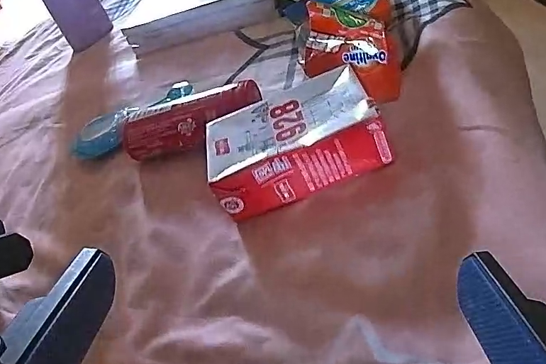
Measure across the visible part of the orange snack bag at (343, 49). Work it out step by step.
True size ≈ 5.4 cm
Edge pixels: (305, 36), (400, 69)
Size in the image = sqrt((400 - 305)^2 + (69 - 36)^2) = 101 px
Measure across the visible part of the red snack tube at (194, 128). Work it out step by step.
True size ≈ 2.9 cm
Edge pixels: (186, 97), (200, 148)
Size in the image = sqrt((200 - 186)^2 + (148 - 97)^2) = 53 px
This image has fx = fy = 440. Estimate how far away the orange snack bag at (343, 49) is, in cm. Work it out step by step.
Depth = focal length * true size / size in the image = 440 * 5.4 / 101 = 23.5 cm
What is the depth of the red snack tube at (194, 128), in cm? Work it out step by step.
Depth = focal length * true size / size in the image = 440 * 2.9 / 53 = 24.1 cm
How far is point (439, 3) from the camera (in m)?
0.25
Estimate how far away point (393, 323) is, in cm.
13.4
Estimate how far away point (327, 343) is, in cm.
13.7
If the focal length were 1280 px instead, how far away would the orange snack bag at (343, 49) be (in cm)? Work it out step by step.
Depth = focal length * true size / size in the image = 1280 * 5.4 / 101 = 68.4 cm
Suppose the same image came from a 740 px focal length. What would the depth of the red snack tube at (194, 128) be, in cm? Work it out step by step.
Depth = focal length * true size / size in the image = 740 * 2.9 / 53 = 40.5 cm
